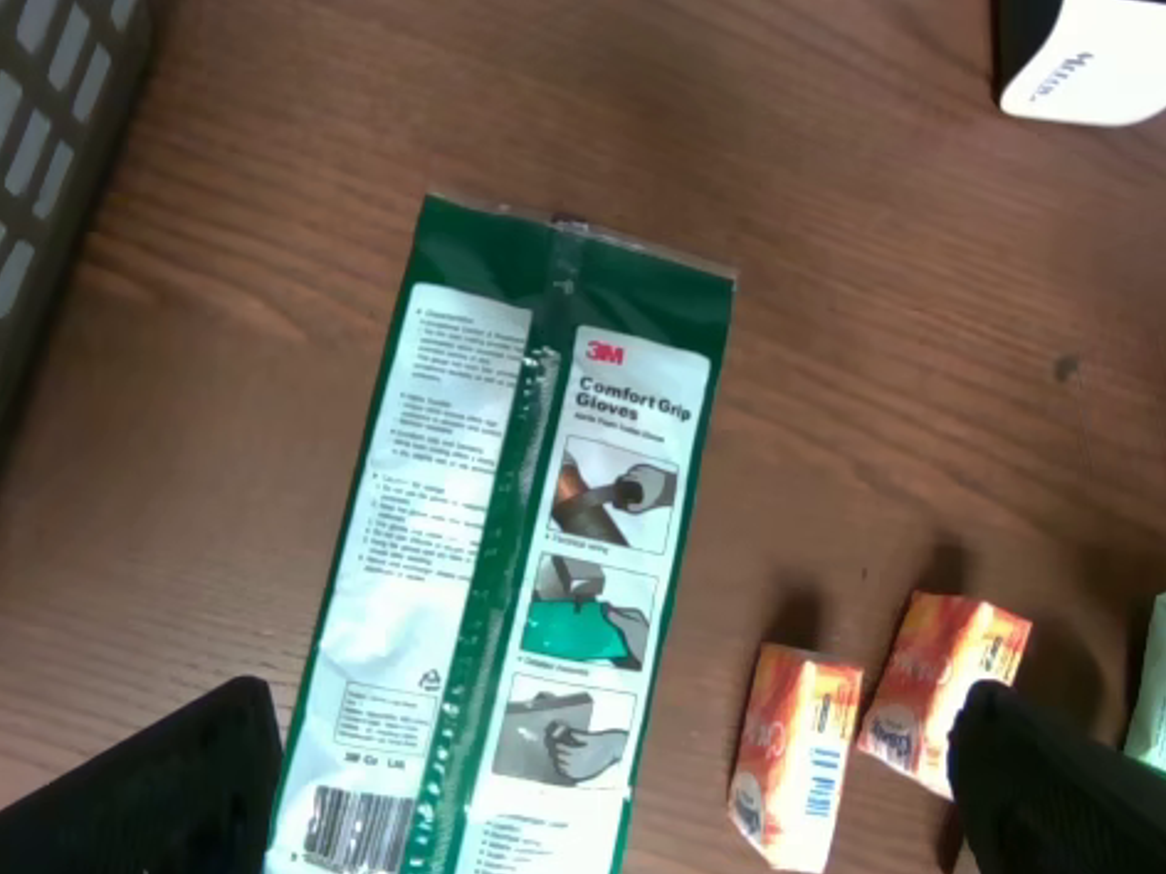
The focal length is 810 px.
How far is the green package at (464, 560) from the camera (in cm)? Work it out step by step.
Real size ≈ 13.4 cm
Edge pixels: (342, 535), (671, 602)
Size in pixels = √((671 - 342)² + (602 - 535)²) = 336 px
Distance from the camera = focal length × real size / size in pixels = 810 × 13.4 / 336 = 32.3 cm
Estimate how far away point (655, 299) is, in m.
0.348
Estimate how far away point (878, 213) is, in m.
0.377
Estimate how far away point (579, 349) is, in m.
0.333
